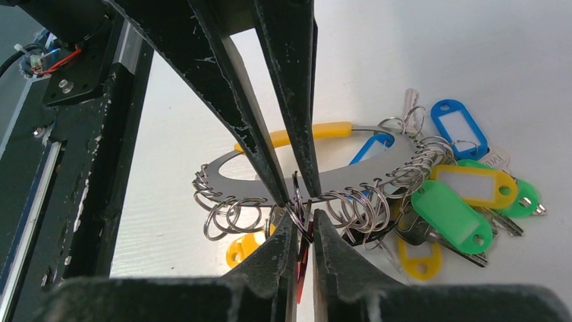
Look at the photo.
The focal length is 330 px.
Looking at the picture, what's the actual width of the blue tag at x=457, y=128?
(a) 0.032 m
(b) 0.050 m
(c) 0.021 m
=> (c) 0.021 m
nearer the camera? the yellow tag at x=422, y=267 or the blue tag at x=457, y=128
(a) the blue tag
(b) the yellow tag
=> (b) the yellow tag
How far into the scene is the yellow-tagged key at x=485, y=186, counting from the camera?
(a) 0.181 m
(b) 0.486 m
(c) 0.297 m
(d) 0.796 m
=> (a) 0.181 m
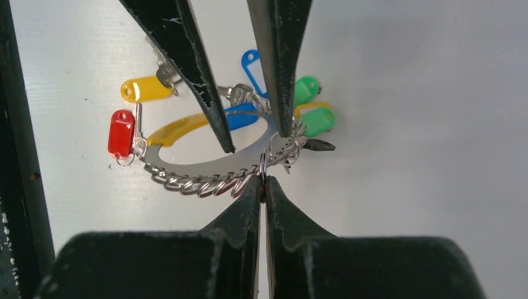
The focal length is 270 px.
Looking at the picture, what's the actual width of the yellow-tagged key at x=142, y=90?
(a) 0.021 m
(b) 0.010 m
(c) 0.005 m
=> (a) 0.021 m
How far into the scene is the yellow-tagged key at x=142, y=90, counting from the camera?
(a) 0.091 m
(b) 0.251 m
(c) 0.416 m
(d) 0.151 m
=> (b) 0.251 m
